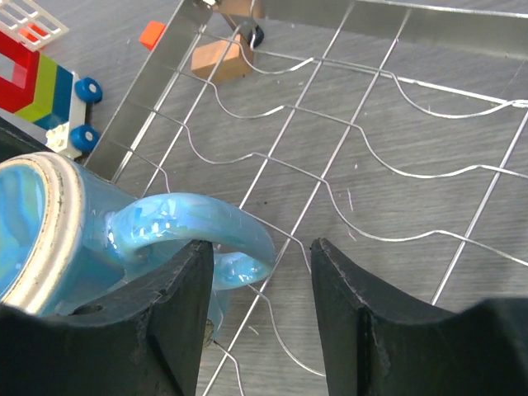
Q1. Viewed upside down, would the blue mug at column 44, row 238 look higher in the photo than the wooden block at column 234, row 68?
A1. Yes.

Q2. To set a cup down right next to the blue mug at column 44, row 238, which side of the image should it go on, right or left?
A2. Left.

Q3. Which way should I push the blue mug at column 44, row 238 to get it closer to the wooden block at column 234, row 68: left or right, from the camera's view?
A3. Right.

